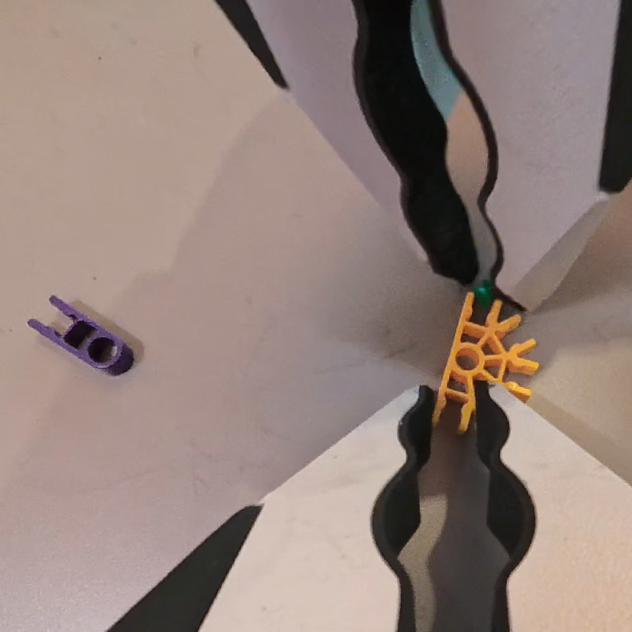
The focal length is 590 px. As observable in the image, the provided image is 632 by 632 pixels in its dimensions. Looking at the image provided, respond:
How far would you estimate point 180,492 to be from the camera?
15.2 centimetres

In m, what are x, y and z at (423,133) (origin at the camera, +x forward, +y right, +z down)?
(0.126, 0.023, -0.034)

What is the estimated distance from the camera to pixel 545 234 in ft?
0.358

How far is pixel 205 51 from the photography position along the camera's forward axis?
204 millimetres

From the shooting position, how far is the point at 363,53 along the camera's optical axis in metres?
0.107

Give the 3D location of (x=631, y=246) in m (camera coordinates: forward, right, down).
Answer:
(0.165, 0.093, -0.021)

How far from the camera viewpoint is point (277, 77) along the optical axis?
0.416ft

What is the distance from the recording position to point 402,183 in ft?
0.416

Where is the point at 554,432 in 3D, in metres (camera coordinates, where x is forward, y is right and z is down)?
(0.102, 0.045, 0.022)

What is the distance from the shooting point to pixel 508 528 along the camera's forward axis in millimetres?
93

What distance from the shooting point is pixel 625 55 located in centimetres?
7.4

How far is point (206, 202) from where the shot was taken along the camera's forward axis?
0.184 m
